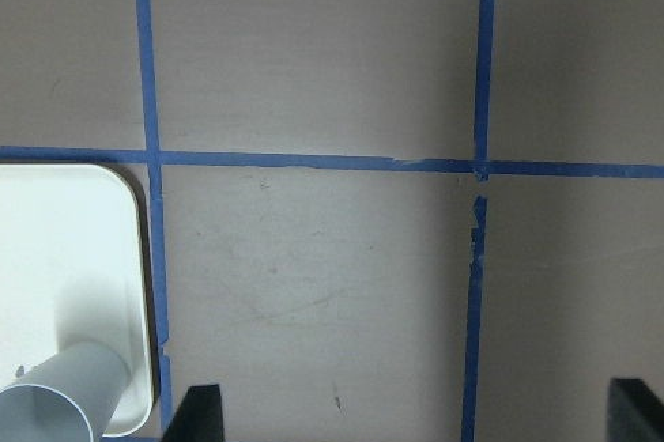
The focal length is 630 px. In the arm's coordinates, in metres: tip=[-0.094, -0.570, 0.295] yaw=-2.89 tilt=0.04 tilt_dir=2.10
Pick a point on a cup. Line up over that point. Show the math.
Cup: pixel (42, 425)
Going straight down, the gripper lands at: (378, 184)
Offset right in the picture ~ -0.252 m
Offset up in the picture ~ -0.173 m
Picture right, in the arm's axes = (cos(yaw), sin(yaw)) = (cos(-2.89), sin(-2.89)) = (-0.969, -0.249)
Picture up, in the arm's axes = (-sin(yaw), cos(yaw)) = (0.249, -0.969)
Move = offset right * picture right + offset up * picture up = -0.252 * (-0.969, -0.249) + (-0.173) * (0.249, -0.969) = (0.201, 0.230) m
New position = tip + move = (-0.094, -0.570) + (0.201, 0.230) = (0.107, -0.340) m
Length of the move = sqrt(0.201**2 + 0.230**2) = 0.305 m
Lined up before moving (within 0.02 m)? 0.305 >= 0.02, so no
